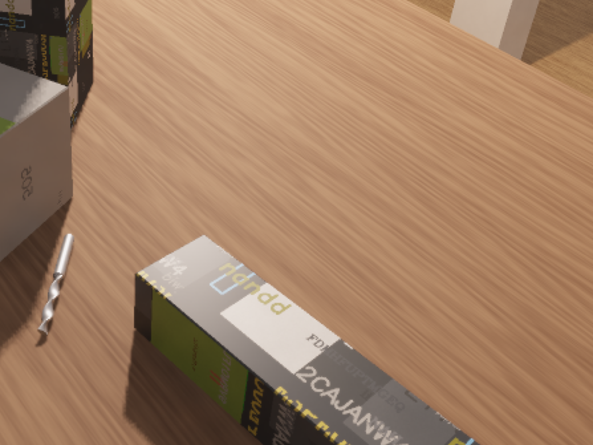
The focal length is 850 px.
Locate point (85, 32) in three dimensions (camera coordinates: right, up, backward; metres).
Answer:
(-0.135, 0.121, -0.528)

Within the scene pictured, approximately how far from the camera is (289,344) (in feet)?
1.194

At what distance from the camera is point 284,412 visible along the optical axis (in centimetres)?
34.5

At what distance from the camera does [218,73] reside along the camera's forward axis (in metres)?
0.602

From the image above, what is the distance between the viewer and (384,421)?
1.116 ft

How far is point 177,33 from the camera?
641 millimetres

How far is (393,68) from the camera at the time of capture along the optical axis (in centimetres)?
63.9

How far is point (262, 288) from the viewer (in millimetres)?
387

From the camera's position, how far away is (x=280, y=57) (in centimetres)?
63.1

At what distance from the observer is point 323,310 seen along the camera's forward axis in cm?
43.5
